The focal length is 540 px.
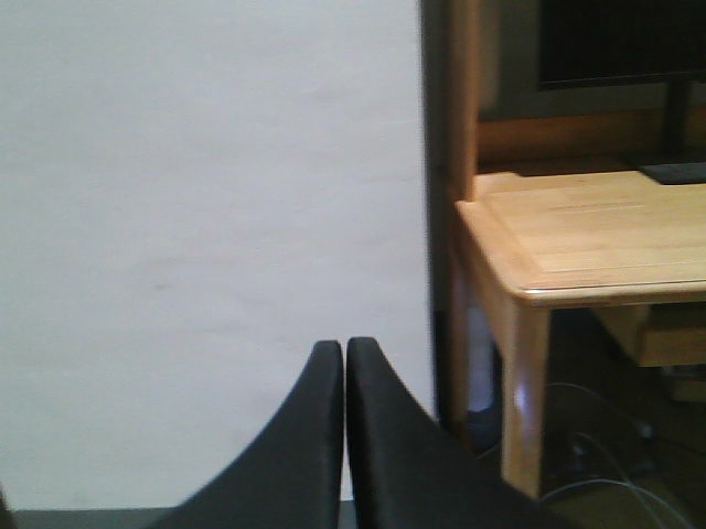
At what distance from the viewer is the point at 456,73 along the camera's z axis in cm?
87.6

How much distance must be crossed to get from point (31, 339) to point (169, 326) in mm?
251

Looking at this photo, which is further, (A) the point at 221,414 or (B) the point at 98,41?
(A) the point at 221,414

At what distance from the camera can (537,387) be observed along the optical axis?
25.70 inches

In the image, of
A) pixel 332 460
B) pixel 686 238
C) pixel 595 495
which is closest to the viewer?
pixel 332 460

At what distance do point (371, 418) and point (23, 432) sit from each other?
1210 mm

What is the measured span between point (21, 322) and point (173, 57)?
1.785 feet

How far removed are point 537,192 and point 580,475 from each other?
0.765m

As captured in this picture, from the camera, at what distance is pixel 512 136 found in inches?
40.90

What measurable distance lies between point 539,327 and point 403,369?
40.6 cm

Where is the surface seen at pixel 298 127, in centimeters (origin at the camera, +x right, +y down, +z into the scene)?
(-6.6, -16.9, 81.9)

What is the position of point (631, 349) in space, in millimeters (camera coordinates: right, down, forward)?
(331, 126, 634)

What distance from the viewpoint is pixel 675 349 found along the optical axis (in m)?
0.614

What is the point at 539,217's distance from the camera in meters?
0.781

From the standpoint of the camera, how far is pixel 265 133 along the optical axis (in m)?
0.824

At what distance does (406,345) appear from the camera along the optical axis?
0.962 metres

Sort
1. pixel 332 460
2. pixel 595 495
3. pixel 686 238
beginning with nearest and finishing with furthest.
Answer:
pixel 332 460 < pixel 686 238 < pixel 595 495

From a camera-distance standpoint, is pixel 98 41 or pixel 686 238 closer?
pixel 686 238

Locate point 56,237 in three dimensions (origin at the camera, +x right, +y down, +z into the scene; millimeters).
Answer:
(-464, -4, 896)

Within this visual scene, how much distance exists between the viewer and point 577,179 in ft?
3.034

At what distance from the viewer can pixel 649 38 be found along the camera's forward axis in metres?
0.844

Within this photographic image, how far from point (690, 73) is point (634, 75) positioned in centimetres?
8.6

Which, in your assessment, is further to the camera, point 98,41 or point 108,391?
point 108,391
